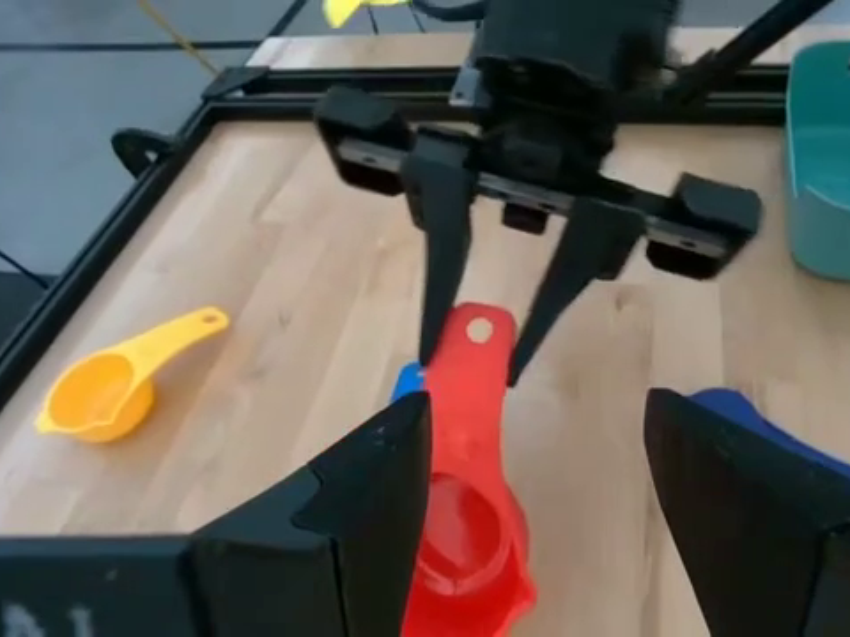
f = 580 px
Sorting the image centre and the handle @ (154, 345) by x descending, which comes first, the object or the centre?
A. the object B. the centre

B

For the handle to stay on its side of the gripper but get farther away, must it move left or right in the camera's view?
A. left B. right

A

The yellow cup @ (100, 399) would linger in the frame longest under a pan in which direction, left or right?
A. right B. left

B

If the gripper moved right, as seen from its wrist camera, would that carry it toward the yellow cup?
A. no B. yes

A

